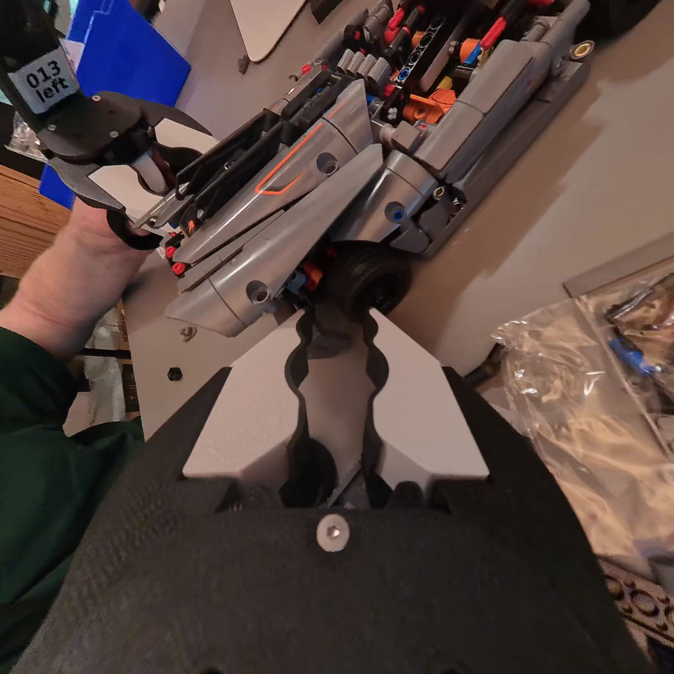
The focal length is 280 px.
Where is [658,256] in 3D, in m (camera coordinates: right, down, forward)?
(0.121, -0.030, 0.106)

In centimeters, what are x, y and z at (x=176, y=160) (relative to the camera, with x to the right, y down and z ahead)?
(-12.5, -13.8, 22.1)

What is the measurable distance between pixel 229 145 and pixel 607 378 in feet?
0.589

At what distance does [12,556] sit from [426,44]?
1.693 feet

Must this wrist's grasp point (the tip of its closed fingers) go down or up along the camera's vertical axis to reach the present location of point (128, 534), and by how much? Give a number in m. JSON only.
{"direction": "down", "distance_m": 0.051}

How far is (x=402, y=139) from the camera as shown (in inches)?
4.59

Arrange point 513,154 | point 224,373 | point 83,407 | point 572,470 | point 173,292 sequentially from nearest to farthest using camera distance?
point 224,373 → point 572,470 → point 513,154 → point 173,292 → point 83,407

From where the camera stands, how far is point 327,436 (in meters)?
0.186

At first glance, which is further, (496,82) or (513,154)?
(513,154)

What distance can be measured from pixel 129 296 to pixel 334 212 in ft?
1.472

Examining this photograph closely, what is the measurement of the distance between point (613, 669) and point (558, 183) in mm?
161

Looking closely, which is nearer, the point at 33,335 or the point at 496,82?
the point at 496,82

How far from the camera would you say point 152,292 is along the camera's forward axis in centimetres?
38.1

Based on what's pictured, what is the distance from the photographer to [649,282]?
0.353 feet

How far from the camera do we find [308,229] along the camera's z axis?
0.362 ft

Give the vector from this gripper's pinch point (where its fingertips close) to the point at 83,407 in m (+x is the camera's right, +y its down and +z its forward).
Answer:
(-2.071, 0.593, 2.159)

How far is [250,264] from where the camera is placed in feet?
0.365

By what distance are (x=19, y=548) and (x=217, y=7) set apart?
0.671 metres

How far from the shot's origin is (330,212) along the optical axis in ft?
0.360

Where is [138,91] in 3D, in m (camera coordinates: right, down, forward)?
(-0.271, -0.336, 0.387)

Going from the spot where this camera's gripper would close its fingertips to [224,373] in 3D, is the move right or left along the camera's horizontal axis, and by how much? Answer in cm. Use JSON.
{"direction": "left", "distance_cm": 3.6}

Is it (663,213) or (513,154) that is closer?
(663,213)

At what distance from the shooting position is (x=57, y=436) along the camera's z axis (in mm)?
356

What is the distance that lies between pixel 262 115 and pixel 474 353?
146mm

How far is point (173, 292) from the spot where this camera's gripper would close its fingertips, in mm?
278

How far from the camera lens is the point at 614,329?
109mm

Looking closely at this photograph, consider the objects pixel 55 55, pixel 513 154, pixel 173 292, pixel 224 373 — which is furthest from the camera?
pixel 173 292
